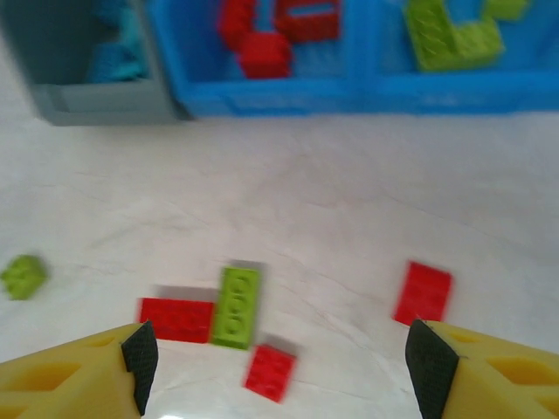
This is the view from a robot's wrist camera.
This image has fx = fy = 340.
The real width of the lime plate near (237, 305) is roughly 35 mm.
From one end to the other, the lime plate near (237, 305) is roughly 65 mm.
Between the lime square near (22, 275) and the lime plate near (237, 305), the nearer to the camera turns out to be the lime plate.
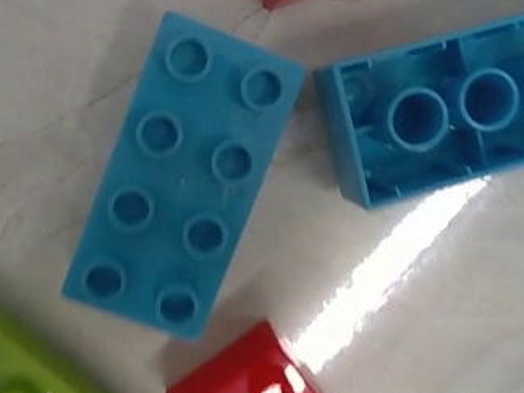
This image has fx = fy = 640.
The real width of the lego near (185, 175) is roughly 31 mm.
From one end to the other, the lego near (185, 175) is roughly 62 mm.
